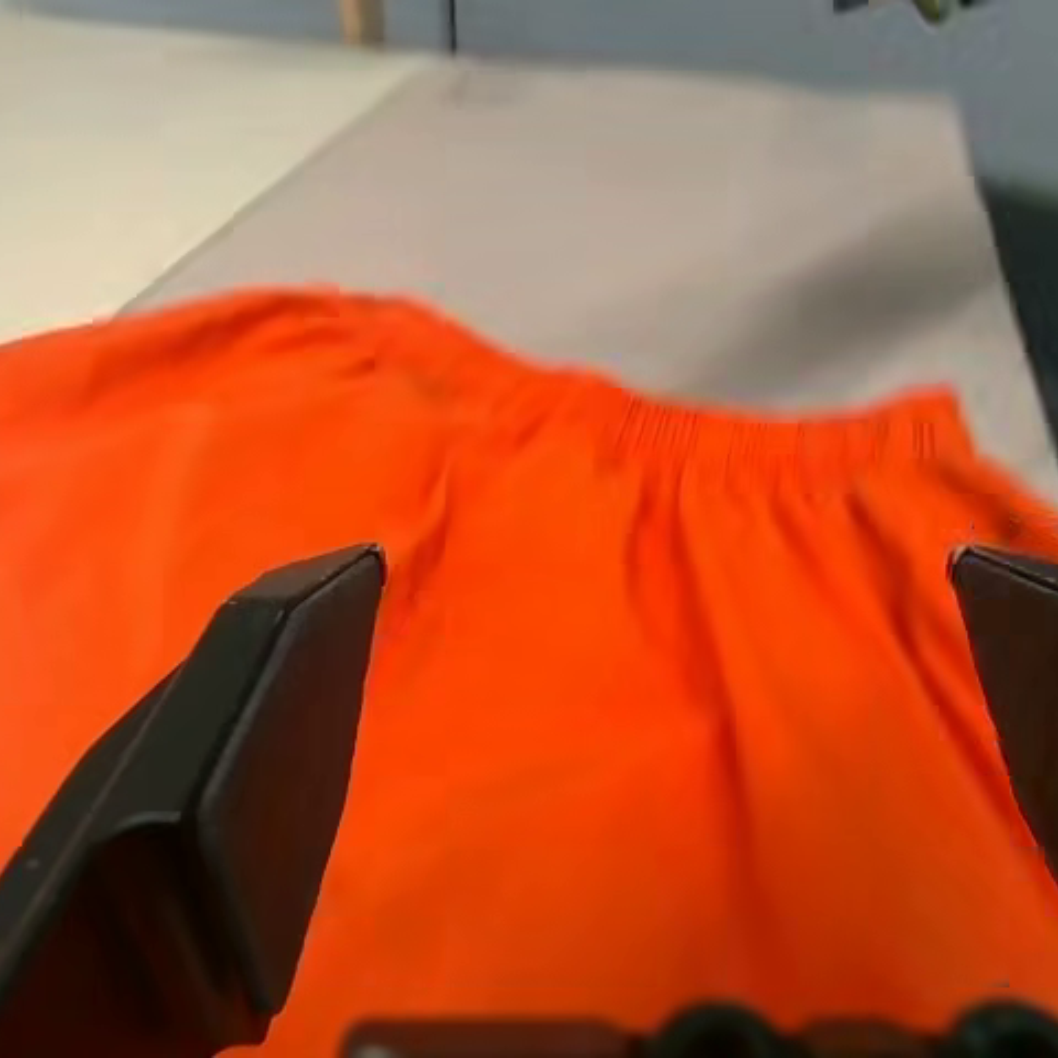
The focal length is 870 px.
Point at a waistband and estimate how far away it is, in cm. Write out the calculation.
Location: (911, 428)
Endpoints: (388, 358), (971, 453)
Apparent span = √((971 - 388)² + (453 - 358)²) = 591 px
Actual span ≈ 18.9 cm
Distance = focal length · actual span / apparent span = 870 · 18.9 / 591 = 27.8 cm
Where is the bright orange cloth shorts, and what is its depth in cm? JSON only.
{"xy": [677, 754], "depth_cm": 19.6}
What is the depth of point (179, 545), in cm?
22.3
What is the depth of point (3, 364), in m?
0.271
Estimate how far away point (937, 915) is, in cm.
17.0
